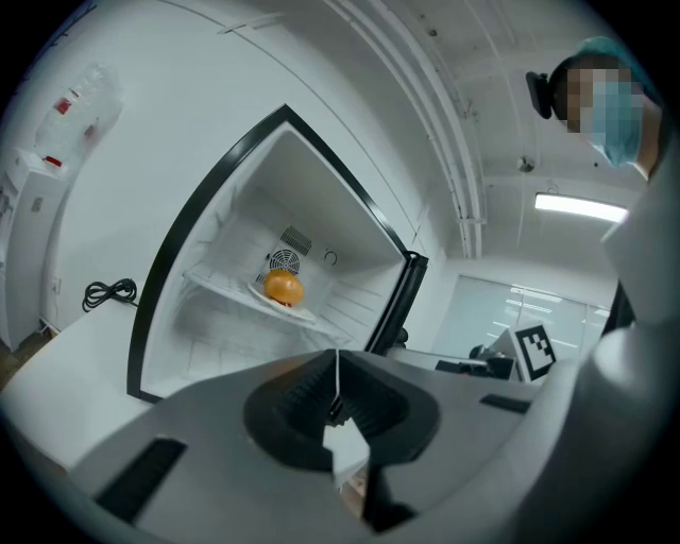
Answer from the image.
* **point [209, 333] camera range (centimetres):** 31.1
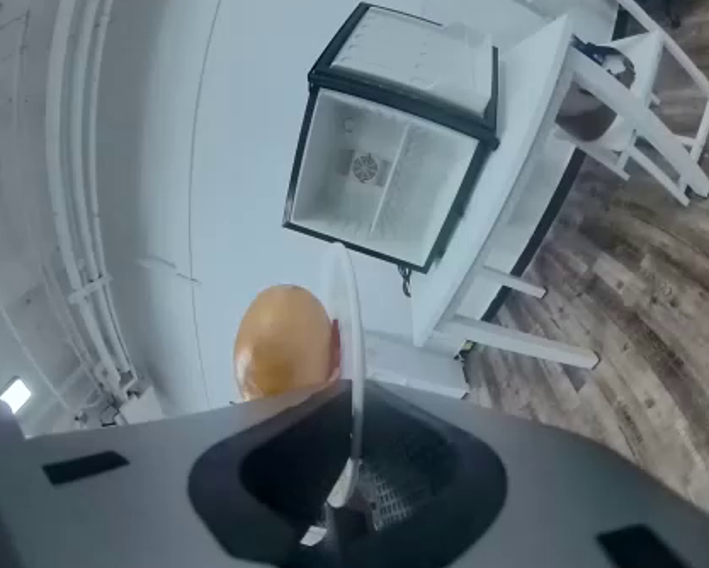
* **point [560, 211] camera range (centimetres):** 112.2
